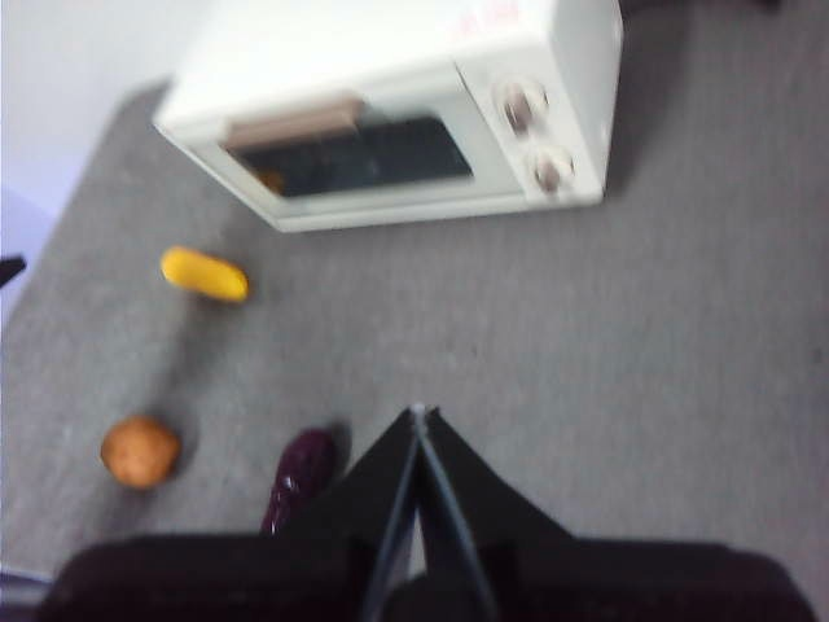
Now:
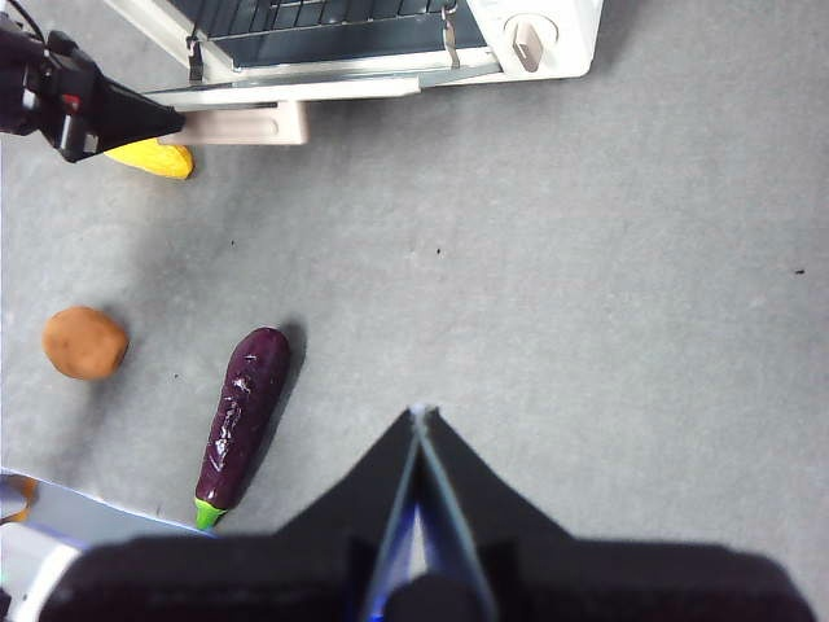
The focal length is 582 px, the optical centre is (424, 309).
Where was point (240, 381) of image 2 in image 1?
[289, 481]
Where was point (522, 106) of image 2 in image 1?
[545, 224]
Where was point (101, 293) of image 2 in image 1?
[158, 404]
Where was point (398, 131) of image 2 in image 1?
[434, 250]
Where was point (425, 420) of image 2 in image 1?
on the gripper
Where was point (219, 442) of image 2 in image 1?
hidden
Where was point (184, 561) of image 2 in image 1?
on the gripper
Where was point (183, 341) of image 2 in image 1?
[232, 447]
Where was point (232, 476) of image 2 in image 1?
hidden
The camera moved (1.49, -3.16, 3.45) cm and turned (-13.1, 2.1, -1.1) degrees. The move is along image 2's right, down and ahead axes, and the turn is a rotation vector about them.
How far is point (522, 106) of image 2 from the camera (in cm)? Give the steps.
Match in image 1: (545, 224)
Lens distortion: small
With the camera's turn undone = (545, 224) rotated by (13.1, -2.1, 1.1) degrees = (533, 84)
Parallax in y = 84 - 106 = -22 px
Pixels from centre = 84 - 309 = -225 px
Depth = (focal length × move down - pixels from centre × move ahead) / parallax = (582 × (-3.16) - (-225) × 3.45) / (-22) = (-1839.12 - (-776.25)) / (-22) = -1062.87 / (-22) = 48.3 cm
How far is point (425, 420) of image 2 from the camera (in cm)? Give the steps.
Match in image 1: it moves with the camera, so can't triangulate
Estimated depth ≈ 12.2 cm
